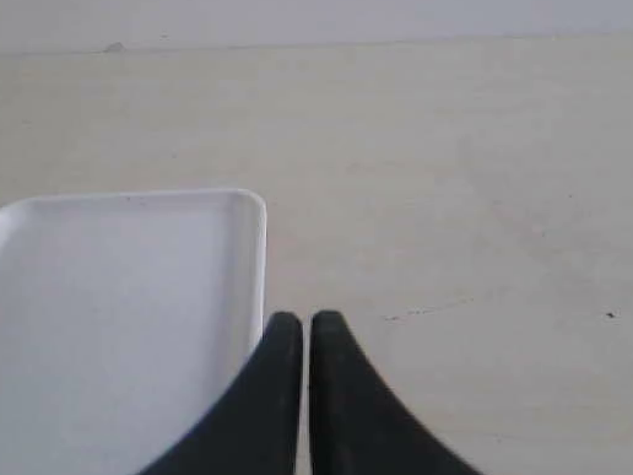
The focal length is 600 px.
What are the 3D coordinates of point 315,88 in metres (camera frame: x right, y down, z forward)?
(-0.001, -0.143, 0.572)

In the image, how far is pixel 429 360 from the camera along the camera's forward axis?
327 mm

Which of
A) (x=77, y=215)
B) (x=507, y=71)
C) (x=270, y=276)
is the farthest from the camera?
(x=507, y=71)

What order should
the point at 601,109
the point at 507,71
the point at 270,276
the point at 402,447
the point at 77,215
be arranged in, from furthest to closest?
the point at 507,71
the point at 601,109
the point at 77,215
the point at 270,276
the point at 402,447

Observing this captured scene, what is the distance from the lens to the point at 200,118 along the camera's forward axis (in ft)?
1.75

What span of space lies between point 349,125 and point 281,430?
45.7cm

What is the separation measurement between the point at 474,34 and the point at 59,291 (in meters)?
0.49

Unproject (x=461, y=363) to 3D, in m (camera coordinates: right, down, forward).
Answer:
(0.076, 0.066, 0.325)

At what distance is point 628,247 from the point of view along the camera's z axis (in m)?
0.39

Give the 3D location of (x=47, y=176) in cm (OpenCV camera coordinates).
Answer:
(-20.9, -4.8, 47.0)

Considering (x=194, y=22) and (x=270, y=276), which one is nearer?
(x=270, y=276)

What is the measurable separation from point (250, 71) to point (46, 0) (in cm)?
22.3

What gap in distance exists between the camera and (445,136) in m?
0.50

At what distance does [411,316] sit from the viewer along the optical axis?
35.0cm

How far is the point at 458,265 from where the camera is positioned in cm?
38.0

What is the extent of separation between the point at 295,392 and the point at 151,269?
0.32 metres

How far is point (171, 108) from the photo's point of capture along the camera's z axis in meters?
0.55

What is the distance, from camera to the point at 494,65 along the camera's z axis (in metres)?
0.60

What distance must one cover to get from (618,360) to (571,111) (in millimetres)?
273

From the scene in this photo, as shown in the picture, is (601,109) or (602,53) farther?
(602,53)

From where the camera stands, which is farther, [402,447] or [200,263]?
[200,263]

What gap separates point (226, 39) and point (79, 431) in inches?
17.93

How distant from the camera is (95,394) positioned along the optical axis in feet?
1.05
